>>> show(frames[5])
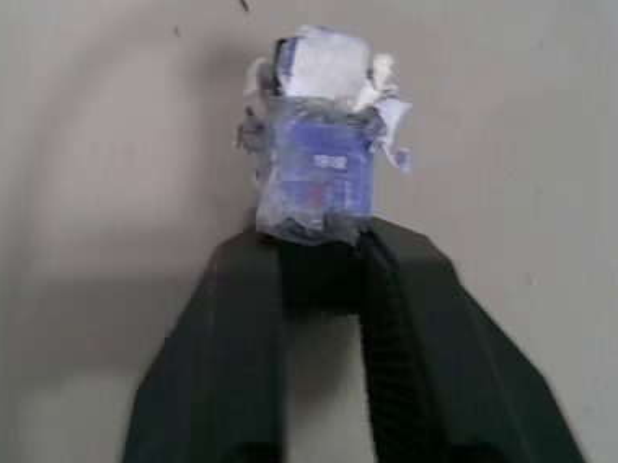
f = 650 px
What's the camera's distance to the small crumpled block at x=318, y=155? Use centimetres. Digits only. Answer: 9.2
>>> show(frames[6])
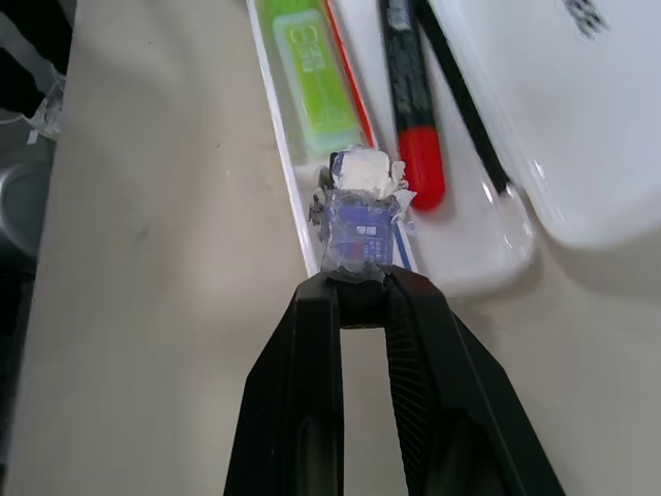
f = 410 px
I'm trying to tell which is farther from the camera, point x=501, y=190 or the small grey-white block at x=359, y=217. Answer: point x=501, y=190
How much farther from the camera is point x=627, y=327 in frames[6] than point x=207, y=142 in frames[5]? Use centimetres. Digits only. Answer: 4.8
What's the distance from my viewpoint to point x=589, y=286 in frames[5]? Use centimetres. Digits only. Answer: 10.8
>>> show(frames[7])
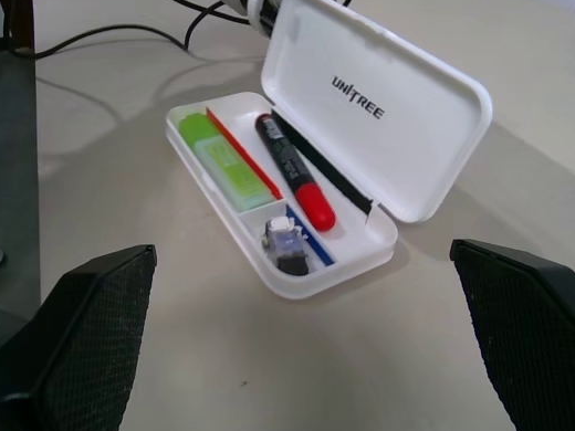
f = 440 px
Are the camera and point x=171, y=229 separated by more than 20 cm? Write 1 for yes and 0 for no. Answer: 1
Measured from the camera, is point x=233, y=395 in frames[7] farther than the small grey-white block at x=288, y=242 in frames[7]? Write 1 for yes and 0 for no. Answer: 0
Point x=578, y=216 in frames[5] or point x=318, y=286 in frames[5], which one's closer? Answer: point x=318, y=286 in frames[5]
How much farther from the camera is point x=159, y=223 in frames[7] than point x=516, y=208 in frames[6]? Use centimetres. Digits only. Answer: 11.4
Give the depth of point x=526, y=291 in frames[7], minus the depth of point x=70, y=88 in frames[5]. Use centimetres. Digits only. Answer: -3.3
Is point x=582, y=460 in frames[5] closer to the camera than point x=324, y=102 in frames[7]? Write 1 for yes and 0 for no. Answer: 1
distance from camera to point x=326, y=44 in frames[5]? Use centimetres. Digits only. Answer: 9.8
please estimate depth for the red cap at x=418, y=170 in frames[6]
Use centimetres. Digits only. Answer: 16.9
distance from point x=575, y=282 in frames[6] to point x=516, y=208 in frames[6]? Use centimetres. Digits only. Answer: 3.8
